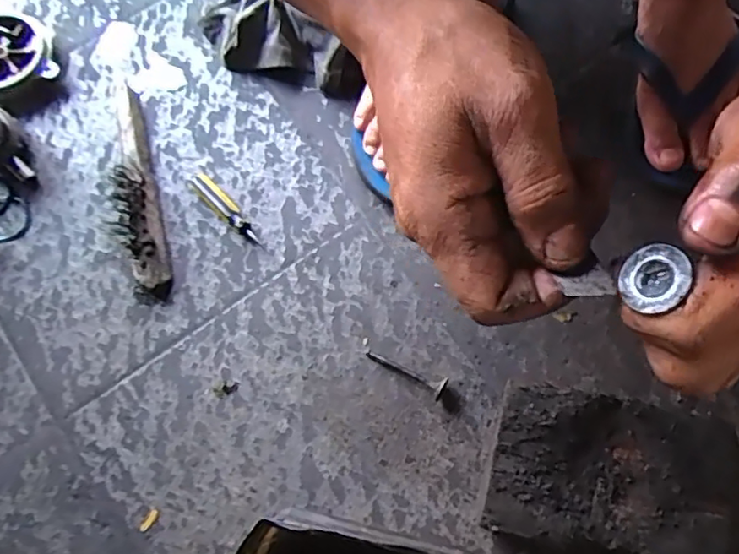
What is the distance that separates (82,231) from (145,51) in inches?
7.09

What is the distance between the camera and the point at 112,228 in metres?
0.528

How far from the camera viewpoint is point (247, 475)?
490mm

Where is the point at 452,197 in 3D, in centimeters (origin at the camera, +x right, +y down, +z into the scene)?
(2.9, -2.7, 20.0)

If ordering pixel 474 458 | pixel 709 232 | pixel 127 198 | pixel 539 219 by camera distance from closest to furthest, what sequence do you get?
pixel 709 232 → pixel 539 219 → pixel 474 458 → pixel 127 198

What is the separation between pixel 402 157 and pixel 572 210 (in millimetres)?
63

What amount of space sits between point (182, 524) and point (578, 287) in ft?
1.328

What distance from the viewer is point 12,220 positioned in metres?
0.571

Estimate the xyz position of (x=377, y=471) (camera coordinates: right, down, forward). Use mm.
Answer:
(9, 155, 476)

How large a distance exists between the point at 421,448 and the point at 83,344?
292 mm

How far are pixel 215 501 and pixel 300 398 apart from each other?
0.100m

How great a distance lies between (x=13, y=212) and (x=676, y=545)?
602 millimetres

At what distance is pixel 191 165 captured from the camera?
561mm

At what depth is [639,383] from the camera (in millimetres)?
461

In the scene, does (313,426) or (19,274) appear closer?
(313,426)

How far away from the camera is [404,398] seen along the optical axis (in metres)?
0.488

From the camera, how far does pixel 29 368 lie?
1.769 feet

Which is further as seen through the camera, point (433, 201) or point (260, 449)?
point (260, 449)

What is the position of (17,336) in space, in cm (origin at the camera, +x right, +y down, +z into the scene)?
(-28.7, 5.0, 54.8)

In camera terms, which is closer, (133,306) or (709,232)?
(709,232)

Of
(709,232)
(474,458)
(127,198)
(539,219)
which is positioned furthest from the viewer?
(127,198)

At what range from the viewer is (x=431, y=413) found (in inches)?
18.92

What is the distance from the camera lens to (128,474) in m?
0.505
